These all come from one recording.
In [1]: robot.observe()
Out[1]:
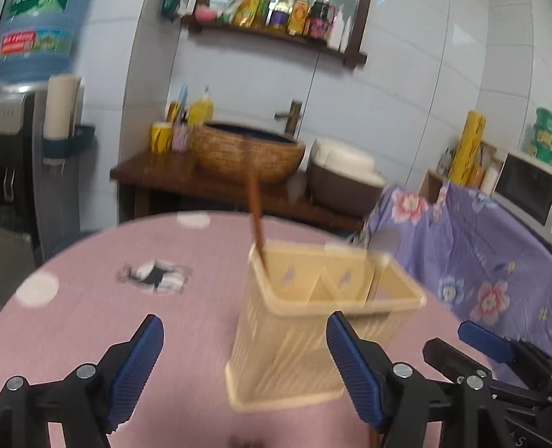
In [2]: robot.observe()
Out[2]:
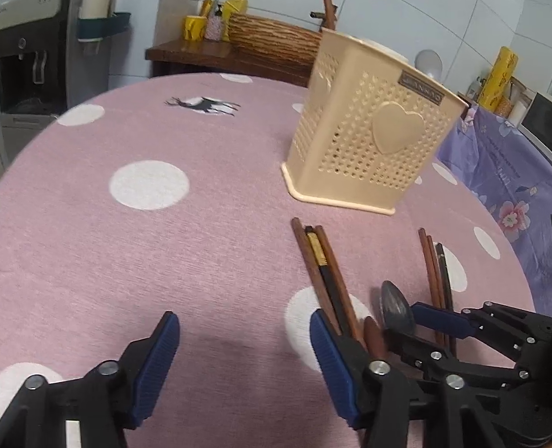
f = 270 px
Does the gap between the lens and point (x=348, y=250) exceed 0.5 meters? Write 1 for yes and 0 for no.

0

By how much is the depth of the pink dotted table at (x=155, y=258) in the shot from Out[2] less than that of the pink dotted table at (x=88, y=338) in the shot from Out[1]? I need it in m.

0.064

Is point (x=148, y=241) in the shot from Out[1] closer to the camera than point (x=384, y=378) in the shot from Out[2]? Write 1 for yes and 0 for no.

0

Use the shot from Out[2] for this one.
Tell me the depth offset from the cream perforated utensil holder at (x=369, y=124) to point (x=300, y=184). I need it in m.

0.046

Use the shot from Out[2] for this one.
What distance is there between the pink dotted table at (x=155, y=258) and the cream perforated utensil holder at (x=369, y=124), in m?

0.192

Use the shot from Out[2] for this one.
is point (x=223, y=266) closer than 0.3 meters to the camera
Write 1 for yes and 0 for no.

1

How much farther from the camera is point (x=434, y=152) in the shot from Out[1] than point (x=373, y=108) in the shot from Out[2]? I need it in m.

0.997

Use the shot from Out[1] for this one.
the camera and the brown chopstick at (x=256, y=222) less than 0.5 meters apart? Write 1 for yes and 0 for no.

1

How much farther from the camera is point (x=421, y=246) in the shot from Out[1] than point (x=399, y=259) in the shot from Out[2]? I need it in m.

0.550

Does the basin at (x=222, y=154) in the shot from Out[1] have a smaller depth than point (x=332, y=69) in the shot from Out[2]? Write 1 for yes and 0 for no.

0

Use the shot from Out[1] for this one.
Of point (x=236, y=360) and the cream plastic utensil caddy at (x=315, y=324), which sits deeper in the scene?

point (x=236, y=360)

